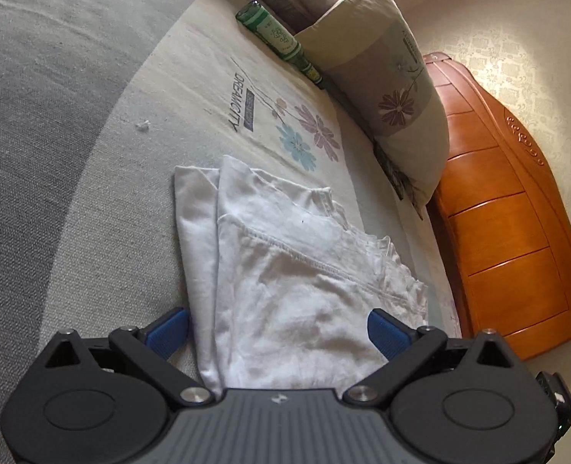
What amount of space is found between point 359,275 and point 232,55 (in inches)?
12.47

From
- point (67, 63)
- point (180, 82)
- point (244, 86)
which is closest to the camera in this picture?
point (67, 63)

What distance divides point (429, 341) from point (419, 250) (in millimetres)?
661

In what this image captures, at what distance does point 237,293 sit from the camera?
0.560ft

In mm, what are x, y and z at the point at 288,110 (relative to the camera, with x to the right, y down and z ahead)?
(5, -175, 383)

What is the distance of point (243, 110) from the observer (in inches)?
11.19

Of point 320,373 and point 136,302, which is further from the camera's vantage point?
point 320,373

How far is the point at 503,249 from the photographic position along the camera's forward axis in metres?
0.855

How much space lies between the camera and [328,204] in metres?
0.328

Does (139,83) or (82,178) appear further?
(139,83)

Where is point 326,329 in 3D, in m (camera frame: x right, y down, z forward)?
(0.035, 0.082, 0.230)

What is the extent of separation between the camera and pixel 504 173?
0.955m

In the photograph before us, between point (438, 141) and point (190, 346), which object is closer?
point (190, 346)

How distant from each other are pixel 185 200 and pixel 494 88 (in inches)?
72.93

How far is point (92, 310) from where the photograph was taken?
0.107 metres

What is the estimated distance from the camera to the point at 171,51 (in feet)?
0.725

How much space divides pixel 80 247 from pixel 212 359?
9.2 cm

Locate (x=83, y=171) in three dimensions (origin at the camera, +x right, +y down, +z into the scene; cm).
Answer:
(-11.0, -3.4, 12.5)

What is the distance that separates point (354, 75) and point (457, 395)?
2.131 feet

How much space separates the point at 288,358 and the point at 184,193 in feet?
0.429

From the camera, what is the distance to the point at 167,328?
11.7 centimetres

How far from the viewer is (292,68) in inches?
19.18

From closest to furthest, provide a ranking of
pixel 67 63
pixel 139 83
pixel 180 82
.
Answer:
1. pixel 67 63
2. pixel 139 83
3. pixel 180 82
